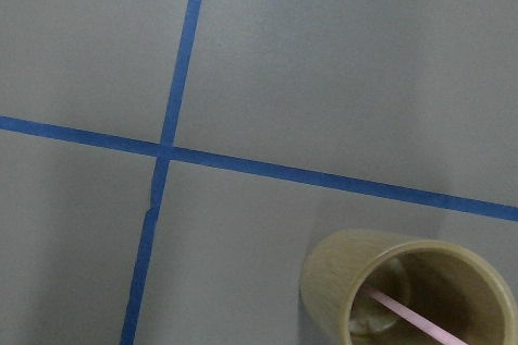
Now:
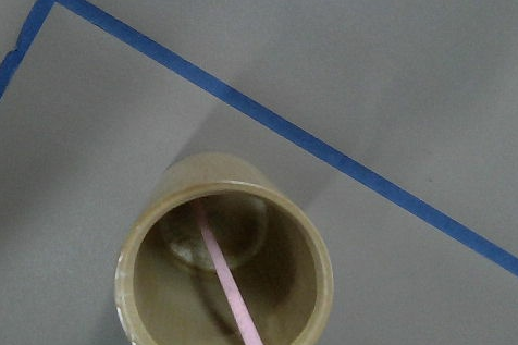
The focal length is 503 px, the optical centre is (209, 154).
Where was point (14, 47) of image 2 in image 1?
[150, 206]
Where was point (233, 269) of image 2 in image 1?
[395, 326]
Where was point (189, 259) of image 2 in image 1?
[358, 330]
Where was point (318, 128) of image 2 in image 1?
[414, 181]
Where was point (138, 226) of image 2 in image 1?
[343, 303]
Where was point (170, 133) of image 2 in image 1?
[295, 229]
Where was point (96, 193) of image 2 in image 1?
[253, 301]
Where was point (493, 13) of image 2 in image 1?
[512, 41]
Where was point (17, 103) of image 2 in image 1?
[166, 250]
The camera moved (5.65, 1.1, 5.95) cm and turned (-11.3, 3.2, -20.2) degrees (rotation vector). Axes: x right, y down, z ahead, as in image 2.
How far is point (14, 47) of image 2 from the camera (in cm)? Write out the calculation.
Match in image 1: (150, 206)
Lens distortion: small
Without the rotation = (150, 206) rotated by (11.3, -3.2, 20.2) degrees = (124, 80)
Shift in x = 124 - 14 = 110 px
Pixels from centre = 124 - 209 = -85 px
Depth = (focal length × move right - pixels from centre × move ahead) / shift = (503 × 5.65 - (-85) × 5.95) / 110 = (2841.95 - (-505.75)) / 110 = 3347.7 / 110 = 30.4 cm
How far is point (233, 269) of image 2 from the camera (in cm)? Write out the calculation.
Match in image 1: (395, 326)
Lens distortion: small
Without the rotation = (395, 326) rotated by (11.3, -3.2, 20.2) degrees = (306, 265)
Shift in x = 306 - 233 = 73 px
Pixels from centre = 306 - 209 = 97 px
Depth = (focal length × move right - pixels from centre × move ahead) / shift = (503 × 5.65 - 97 × 5.95) / 73 = (2841.95 - 577.15) / 73 = 2264.8 / 73 = 31.0 cm
